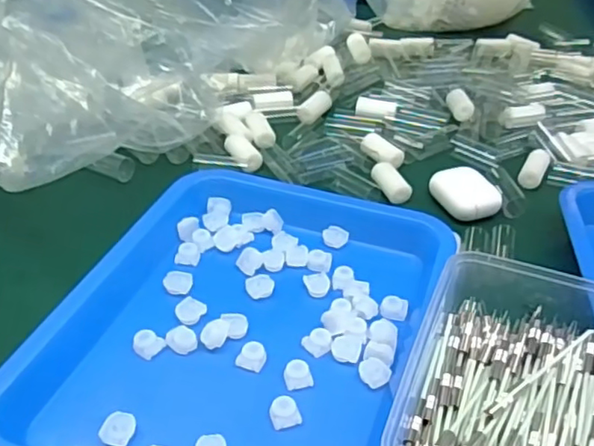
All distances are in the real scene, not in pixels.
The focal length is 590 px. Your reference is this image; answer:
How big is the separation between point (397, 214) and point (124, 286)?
8.22 inches

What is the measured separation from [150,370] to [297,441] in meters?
0.104

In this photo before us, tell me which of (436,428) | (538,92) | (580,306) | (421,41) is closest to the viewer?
(436,428)

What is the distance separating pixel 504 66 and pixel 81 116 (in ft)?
1.481

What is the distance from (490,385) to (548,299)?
3.69 inches

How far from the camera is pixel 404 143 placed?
57.7cm

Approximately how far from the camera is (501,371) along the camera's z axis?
0.314 m

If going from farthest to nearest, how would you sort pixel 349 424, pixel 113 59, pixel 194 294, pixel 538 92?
pixel 538 92 > pixel 113 59 > pixel 194 294 > pixel 349 424

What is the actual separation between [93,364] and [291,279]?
146 mm

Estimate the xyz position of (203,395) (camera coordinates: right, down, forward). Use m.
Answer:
(-0.056, 0.105, 0.343)

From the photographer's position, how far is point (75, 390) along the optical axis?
33.7cm

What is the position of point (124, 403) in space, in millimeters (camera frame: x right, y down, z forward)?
(-100, 107, 333)

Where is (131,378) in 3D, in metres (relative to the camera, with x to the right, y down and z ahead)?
(-0.100, 0.096, 0.350)

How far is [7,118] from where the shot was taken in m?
0.390

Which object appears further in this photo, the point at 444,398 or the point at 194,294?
the point at 194,294

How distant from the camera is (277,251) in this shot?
439mm

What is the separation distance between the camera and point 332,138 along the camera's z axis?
1.891 feet

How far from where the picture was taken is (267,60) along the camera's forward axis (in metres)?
0.639

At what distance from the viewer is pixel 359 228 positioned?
0.464m

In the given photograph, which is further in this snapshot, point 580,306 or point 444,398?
point 580,306

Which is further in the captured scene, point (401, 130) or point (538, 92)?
point (538, 92)

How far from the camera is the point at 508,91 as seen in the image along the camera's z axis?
0.658 meters

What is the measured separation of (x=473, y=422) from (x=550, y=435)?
0.126 ft
